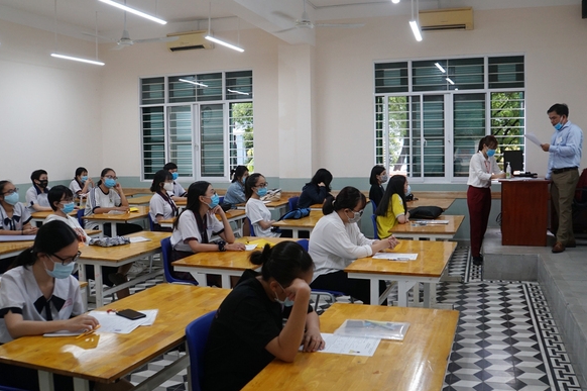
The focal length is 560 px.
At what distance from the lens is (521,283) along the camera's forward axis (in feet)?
20.4

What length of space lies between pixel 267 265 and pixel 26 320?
4.00 feet

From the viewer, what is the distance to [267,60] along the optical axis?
9.94 metres

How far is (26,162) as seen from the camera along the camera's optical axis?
31.9ft

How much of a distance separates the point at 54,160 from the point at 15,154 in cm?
84

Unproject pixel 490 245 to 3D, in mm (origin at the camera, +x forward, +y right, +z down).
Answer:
(6882, 2447, 613)

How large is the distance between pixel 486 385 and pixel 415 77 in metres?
6.47

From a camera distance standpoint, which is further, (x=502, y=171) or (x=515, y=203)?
(x=502, y=171)

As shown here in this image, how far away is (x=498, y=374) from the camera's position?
3.82 metres

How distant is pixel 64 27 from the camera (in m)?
10.3

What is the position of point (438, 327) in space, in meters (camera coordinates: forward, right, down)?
(2.57, 0.67, 0.61)

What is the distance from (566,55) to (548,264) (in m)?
4.12

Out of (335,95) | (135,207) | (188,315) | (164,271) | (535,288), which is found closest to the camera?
(188,315)

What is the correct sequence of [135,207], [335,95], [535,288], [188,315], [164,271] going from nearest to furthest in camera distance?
[188,315]
[164,271]
[535,288]
[135,207]
[335,95]

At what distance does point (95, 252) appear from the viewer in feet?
15.2

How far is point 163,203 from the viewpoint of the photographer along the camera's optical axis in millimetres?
6859

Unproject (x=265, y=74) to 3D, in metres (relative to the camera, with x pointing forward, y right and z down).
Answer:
(9.98, -0.49, -2.16)

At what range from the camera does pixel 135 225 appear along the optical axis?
296 inches

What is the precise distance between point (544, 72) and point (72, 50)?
8.31m

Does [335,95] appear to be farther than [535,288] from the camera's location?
Yes

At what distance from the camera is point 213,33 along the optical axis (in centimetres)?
1015

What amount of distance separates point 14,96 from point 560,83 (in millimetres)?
8797

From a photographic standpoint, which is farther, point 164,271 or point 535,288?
point 535,288
